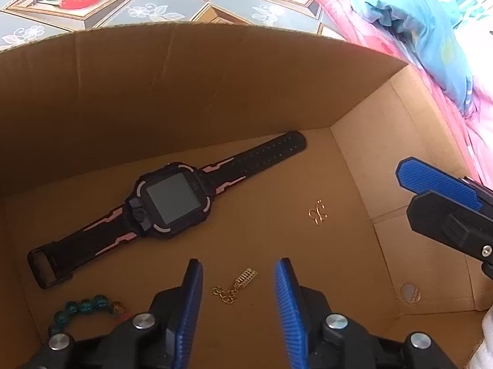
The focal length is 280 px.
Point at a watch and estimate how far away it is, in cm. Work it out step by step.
Location: (170, 199)
Opposite edges: (151, 172), (181, 231)
Size in pixels = √((181 - 151)² + (231 - 172)²) = 66 px
True size ≈ 4.1 cm
Depth = focal length × true size / size in pixels = 280 × 4.1 / 66 = 17.4 cm
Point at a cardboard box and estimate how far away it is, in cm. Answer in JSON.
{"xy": [29, 141], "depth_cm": 10.9}
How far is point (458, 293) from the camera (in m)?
0.175
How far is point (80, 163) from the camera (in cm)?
15.2
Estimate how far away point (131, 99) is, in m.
0.123
